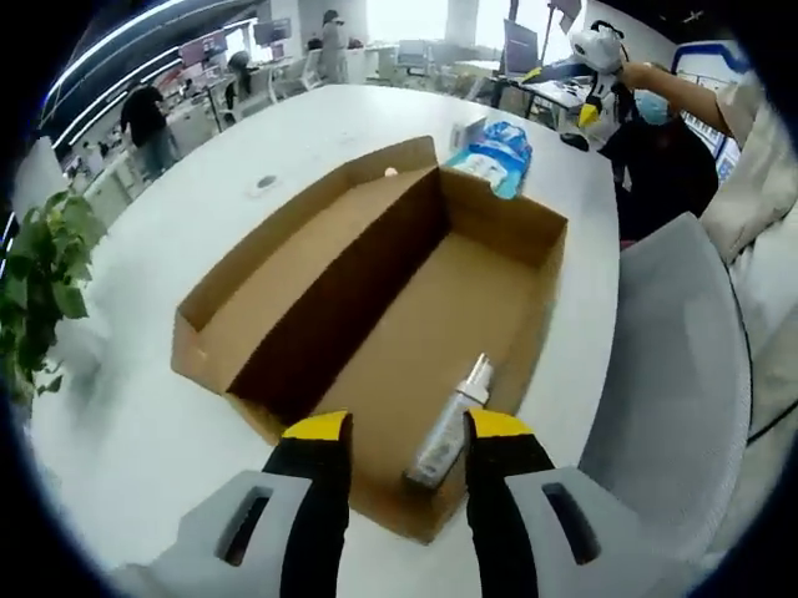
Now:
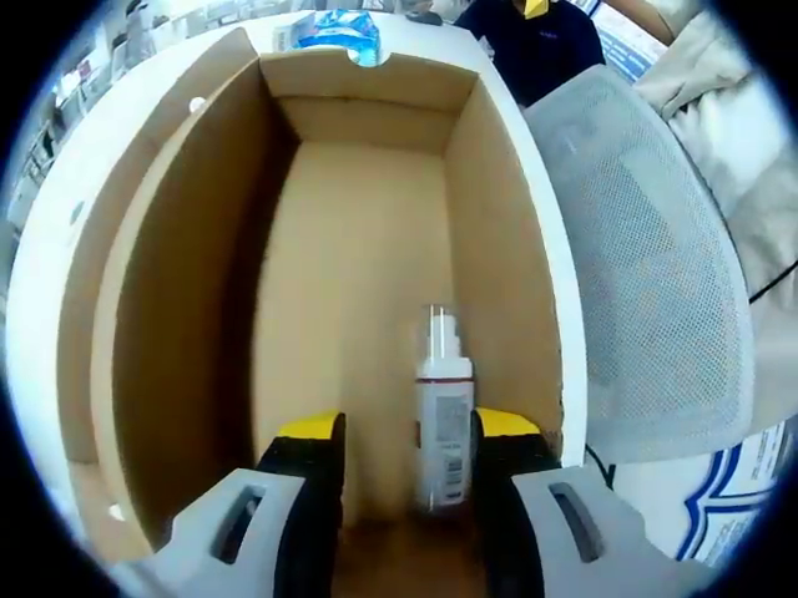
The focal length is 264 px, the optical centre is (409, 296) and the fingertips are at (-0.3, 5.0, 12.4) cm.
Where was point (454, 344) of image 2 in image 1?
[485, 381]
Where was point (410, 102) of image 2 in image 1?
[522, 229]
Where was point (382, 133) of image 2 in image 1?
[500, 243]
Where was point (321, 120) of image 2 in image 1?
[465, 220]
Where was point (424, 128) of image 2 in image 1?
[527, 247]
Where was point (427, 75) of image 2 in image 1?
[534, 213]
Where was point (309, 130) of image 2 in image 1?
[457, 223]
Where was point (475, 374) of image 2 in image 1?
[487, 403]
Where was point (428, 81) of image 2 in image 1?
[534, 218]
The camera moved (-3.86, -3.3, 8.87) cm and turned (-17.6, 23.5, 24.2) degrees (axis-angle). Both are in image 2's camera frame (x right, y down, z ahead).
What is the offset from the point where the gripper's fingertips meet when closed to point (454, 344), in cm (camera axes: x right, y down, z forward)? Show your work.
In image 1: (485, 381)
Lens distortion: too large to triangulate
Depth by eye ~ 13.5 cm
Right of the camera = (x - centre x) * depth / focal length = (454 - 409) * 13.5 / 264 = 2.3 cm
Down from the camera = (y - centre y) * depth / focal length = (344 - 296) * 13.5 / 264 = 2.5 cm
From the fingertips = (right, down, depth) - fingertips = (2.3, 2.5, 13.5) - (-0.3, 5.0, 12.4) = (2.6, -2.5, 1.1) cm
Between the fingers? no
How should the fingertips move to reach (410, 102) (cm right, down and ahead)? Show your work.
In image 1: (522, 229)
Lens distortion: too large to triangulate
Depth by eye ~ 15.3 cm
Right of the camera ~ 0.1 cm
Down from the camera ~ -14.0 cm
From the fingertips = (right, down, depth) - fingertips = (0.1, -14.0, 15.3) - (-0.3, 5.0, 12.4) = (0.4, -19.0, 2.9) cm
Between the fingers? no
